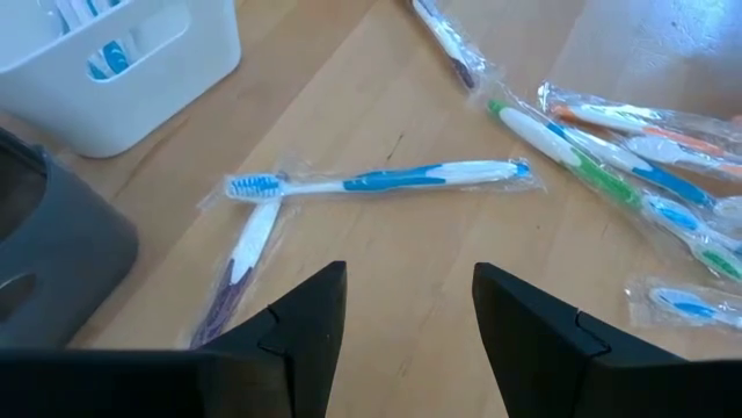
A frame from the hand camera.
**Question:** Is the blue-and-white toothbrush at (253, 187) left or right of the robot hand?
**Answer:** Left.

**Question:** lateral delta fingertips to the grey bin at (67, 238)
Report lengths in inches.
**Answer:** Left by 5.4 in.

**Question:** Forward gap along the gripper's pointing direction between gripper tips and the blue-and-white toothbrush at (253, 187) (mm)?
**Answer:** About 96 mm.

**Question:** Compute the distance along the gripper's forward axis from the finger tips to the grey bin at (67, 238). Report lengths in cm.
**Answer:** About 4.2 cm.

